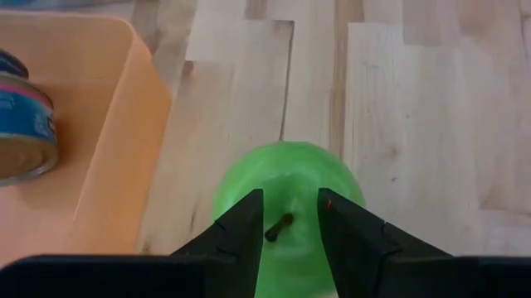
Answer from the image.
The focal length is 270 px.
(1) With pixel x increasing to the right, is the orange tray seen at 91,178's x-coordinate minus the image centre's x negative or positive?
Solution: negative
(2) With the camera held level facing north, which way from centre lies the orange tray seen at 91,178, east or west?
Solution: west
